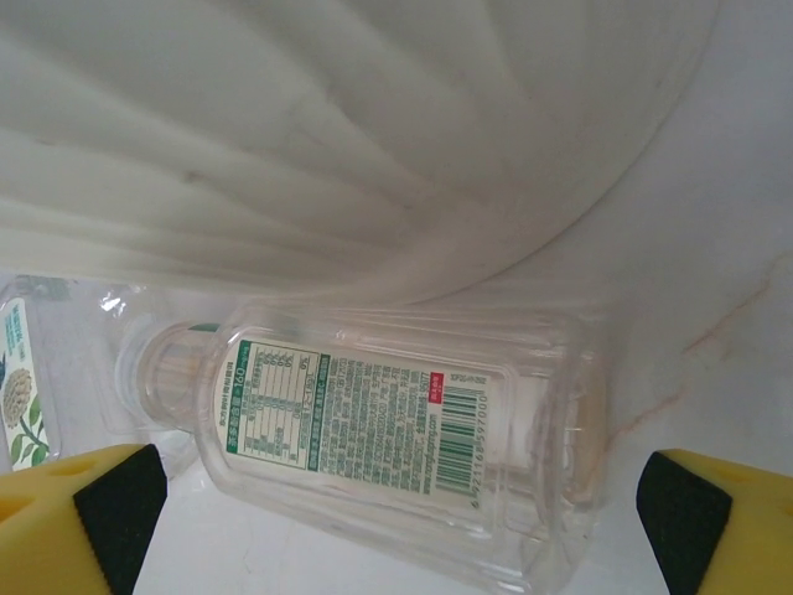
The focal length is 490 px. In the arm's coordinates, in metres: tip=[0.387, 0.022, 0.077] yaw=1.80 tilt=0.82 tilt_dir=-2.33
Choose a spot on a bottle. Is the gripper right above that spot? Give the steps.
Bottle: at (428, 436)
Going straight down, the gripper lands at: (409, 469)
Offset right in the image ~ 0.005 m
Offset up in the image ~ 0.006 m
Image right, in the arm's axes = (cos(yaw), sin(yaw)) = (cos(1.80), sin(1.80)) = (-0.227, 0.974)
Image up, in the arm's axes = (-sin(yaw), cos(yaw)) = (-0.974, -0.227)
Move = offset right * image right + offset up * image up = 0.005 * (-0.227, 0.974) + 0.006 * (-0.974, -0.227) = (-0.007, 0.004) m
New position = tip + move = (0.387, 0.022) + (-0.007, 0.004) = (0.380, 0.026) m
Length of the move = sqrt((-0.007)**2 + 0.004**2) = 0.008 m
Lined up (within 0.02 m)? 0.008 < 0.02, so yes
